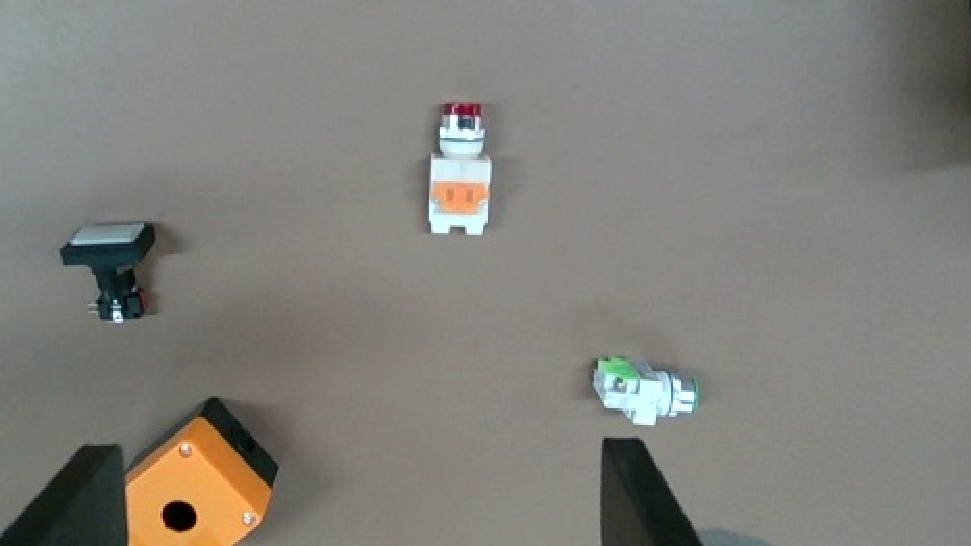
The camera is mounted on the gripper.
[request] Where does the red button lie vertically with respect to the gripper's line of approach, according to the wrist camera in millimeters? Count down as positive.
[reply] -22
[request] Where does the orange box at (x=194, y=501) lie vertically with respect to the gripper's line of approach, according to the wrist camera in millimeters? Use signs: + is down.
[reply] +179
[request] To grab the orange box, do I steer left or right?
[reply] left
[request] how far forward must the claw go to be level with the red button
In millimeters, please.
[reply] 344
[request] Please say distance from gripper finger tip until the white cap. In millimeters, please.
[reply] 382
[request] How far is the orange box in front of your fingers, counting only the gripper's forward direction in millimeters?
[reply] 315
